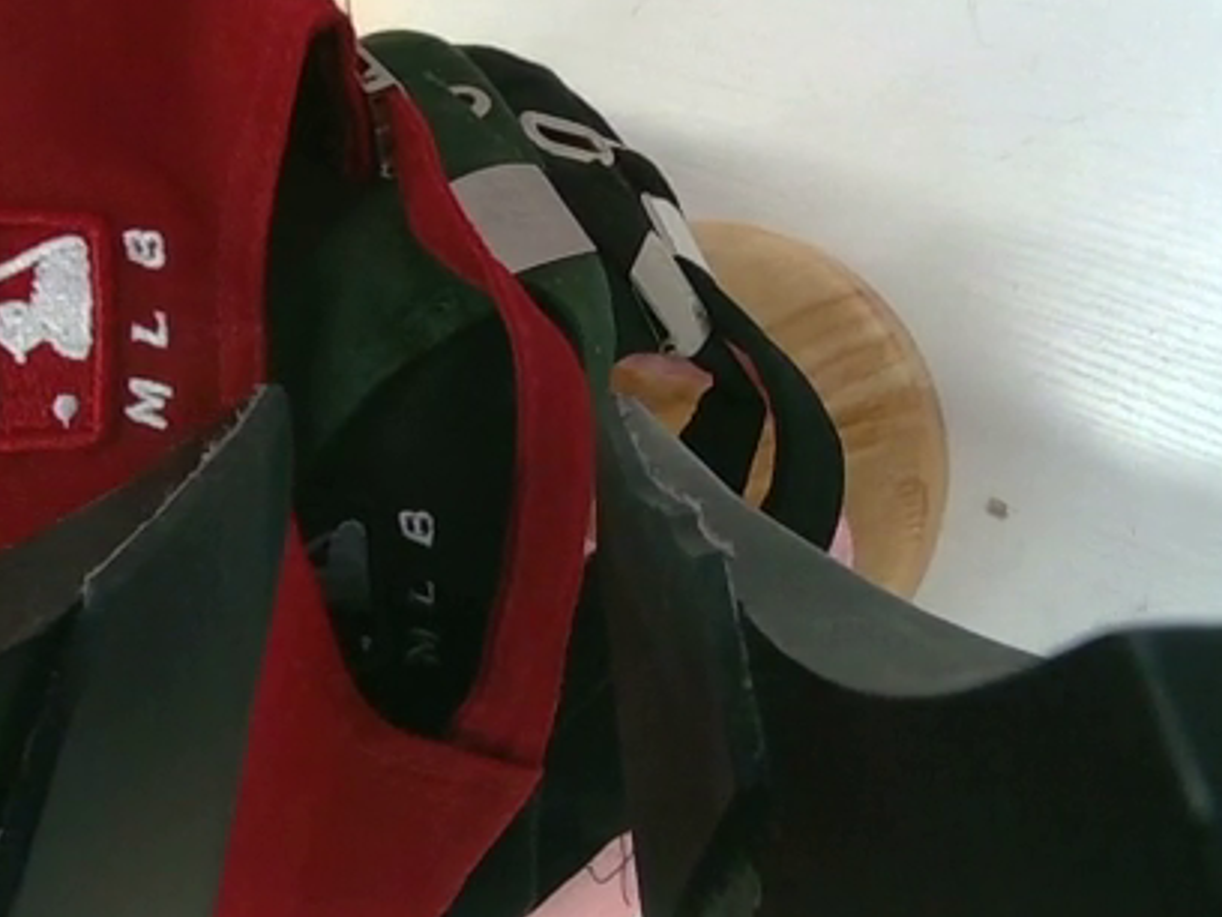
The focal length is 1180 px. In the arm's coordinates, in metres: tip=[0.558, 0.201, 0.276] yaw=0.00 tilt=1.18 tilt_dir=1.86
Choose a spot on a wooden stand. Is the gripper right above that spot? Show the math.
Wooden stand: pixel (819, 310)
Spot straight below the gripper: (535, 433)
Offset right in the image: about -0.029 m (as if seen from straight overhead; perspective puts the point's pixel right of the landing spot)
Offset up in the image: about 0.052 m
Image right, in the arm's axes = (cos(yaw), sin(yaw)) = (cos(0.00), sin(0.00)) = (1.000, 0.000)
Image up, in the arm's axes = (-sin(yaw), cos(yaw)) = (0.000, 1.000)
Move = offset right * image right + offset up * image up = -0.029 * (1.000, 0.000) + 0.052 * (0.000, 1.000) = (-0.029, 0.052) m
Goal = tip + move = (0.558, 0.201) + (-0.029, 0.052) = (0.529, 0.253) m
Length of the move = sqrt((-0.029)^2 + 0.052^2) = 0.060 m
Lined up (within 0.02 m)? 0.060 >= 0.02, so no
